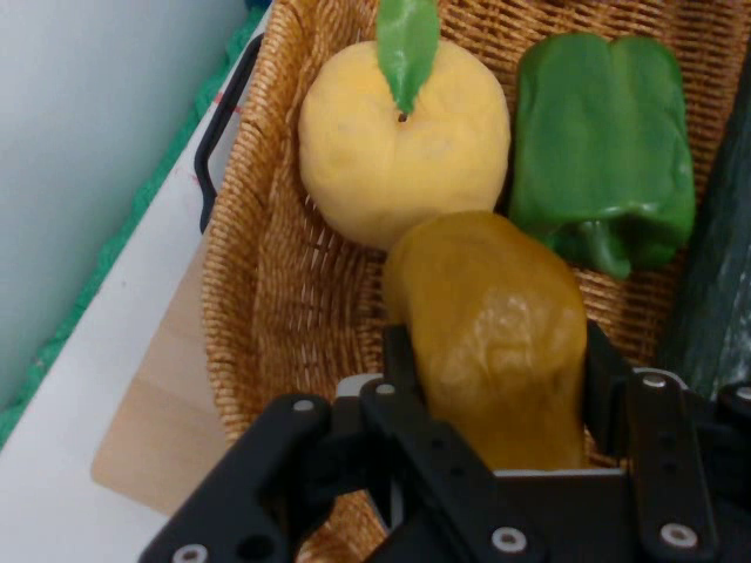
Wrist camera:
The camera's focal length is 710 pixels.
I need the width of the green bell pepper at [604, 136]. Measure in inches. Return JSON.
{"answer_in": 2.4}

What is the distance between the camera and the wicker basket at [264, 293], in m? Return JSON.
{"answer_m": 0.272}

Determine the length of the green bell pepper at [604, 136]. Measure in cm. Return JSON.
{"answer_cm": 8.5}

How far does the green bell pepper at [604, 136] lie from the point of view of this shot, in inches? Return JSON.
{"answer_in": 9.8}

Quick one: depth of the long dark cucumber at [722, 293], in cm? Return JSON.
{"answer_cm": 24.8}

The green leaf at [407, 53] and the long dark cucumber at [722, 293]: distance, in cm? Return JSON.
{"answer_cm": 13.8}

